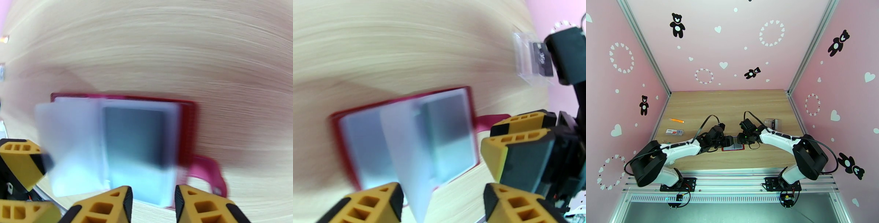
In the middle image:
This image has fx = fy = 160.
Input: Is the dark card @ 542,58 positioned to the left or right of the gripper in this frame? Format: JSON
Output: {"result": "right"}
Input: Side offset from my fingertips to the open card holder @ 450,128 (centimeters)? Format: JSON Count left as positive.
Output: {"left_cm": -0.8}
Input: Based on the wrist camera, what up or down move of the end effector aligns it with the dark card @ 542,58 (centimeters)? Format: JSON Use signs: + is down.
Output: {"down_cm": -7.3}
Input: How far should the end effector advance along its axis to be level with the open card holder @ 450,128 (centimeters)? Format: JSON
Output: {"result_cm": 7.7}
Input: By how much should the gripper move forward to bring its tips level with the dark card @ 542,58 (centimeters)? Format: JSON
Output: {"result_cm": 24.3}
